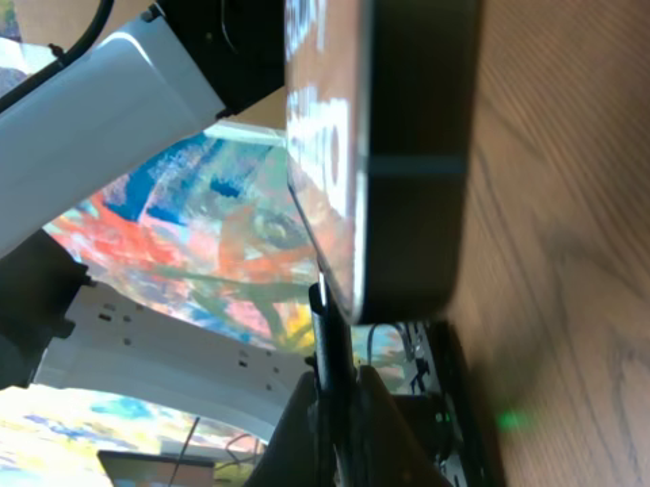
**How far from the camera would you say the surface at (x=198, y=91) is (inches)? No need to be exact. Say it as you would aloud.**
Eight inches

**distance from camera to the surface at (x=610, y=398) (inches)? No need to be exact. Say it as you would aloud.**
Ten inches

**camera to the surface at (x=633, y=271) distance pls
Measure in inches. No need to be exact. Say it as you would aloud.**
Ten inches

